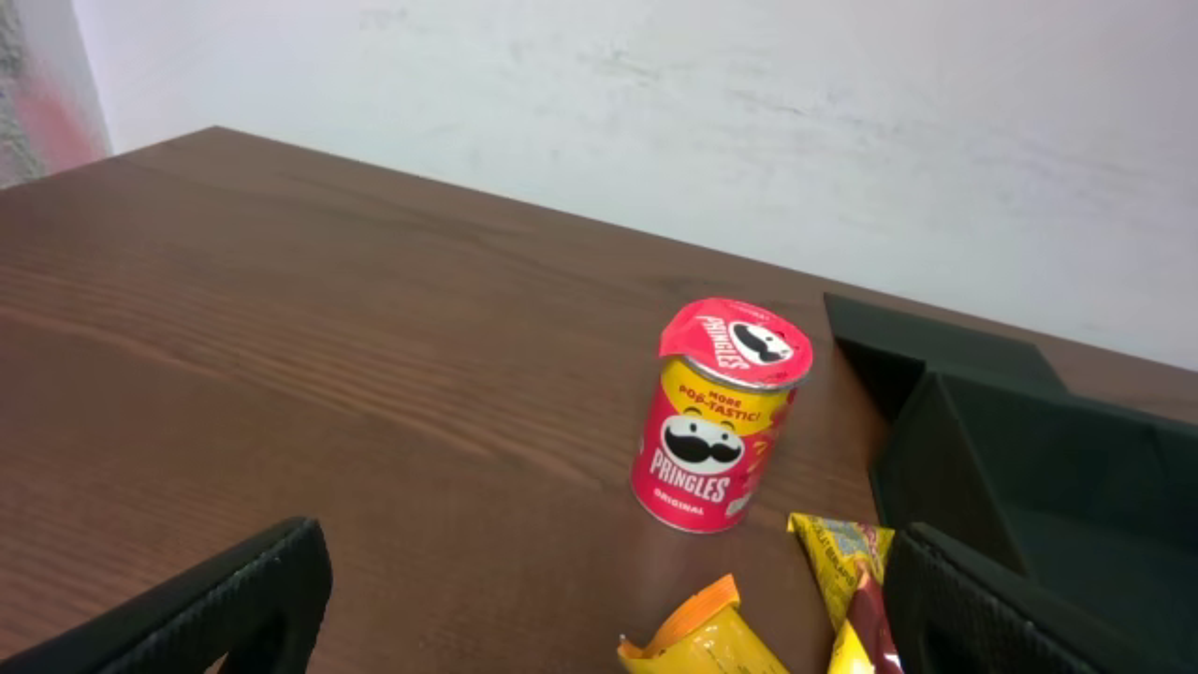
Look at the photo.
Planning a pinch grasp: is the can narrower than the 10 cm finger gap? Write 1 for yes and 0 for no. 1
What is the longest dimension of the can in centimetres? 12
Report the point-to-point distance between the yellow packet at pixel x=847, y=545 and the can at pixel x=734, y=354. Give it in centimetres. 11
